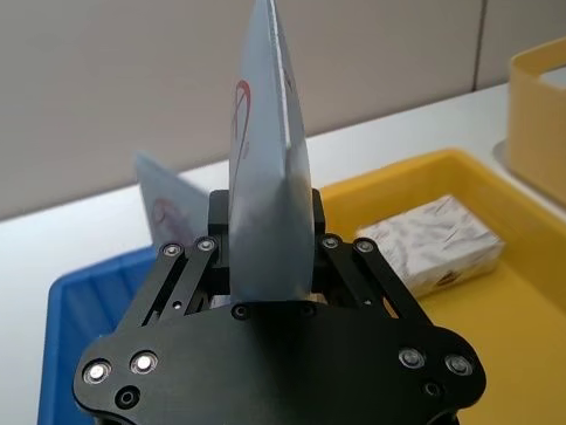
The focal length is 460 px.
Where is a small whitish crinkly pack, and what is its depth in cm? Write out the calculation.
Pixel: (434, 244)
Edges: (418, 207), (448, 285)
Apparent size = sqrt((448 - 418)^2 + (285 - 207)^2) = 84 px
Real size: about 6.5 cm
Depth = focal length * real size / apparent size = 460 * 6.5 / 84 = 35.6 cm
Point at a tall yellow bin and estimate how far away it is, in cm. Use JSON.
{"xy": [565, 141], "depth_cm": 37.6}
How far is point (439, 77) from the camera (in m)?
0.615
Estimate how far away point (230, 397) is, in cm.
9.7
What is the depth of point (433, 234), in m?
0.356
